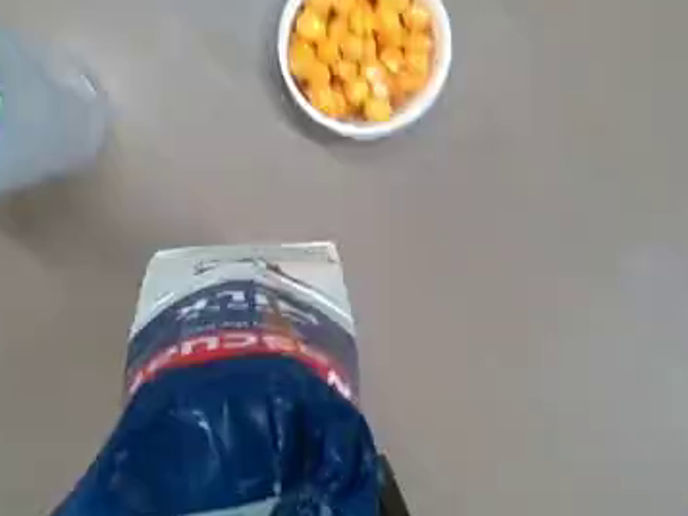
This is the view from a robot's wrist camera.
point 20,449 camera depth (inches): 22.8
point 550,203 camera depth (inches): 24.0
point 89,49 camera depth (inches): 21.0
